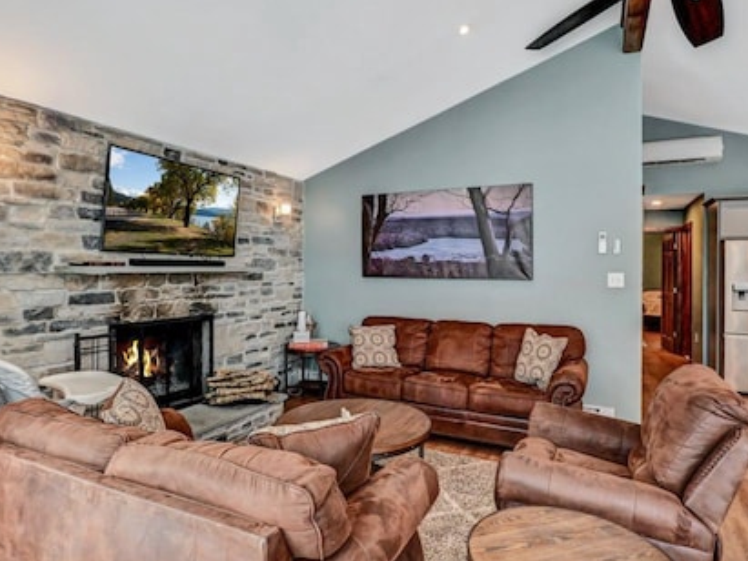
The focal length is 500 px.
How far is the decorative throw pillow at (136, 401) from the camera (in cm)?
210.5
